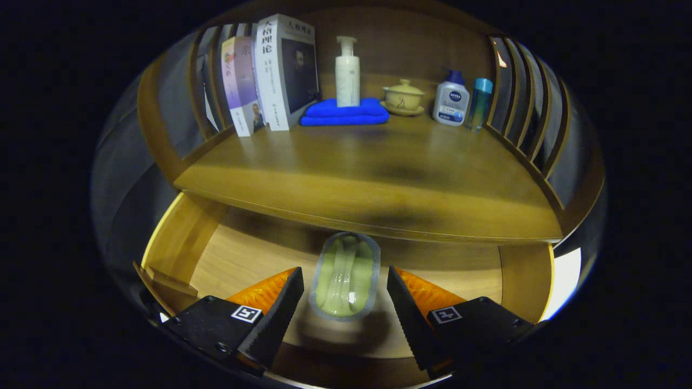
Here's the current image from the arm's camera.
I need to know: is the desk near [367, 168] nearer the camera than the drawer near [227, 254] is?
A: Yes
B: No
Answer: A: Yes
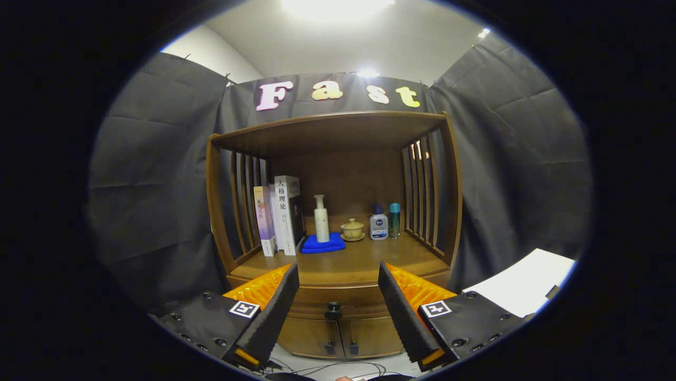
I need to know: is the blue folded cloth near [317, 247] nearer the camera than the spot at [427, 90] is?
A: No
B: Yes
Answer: B: Yes
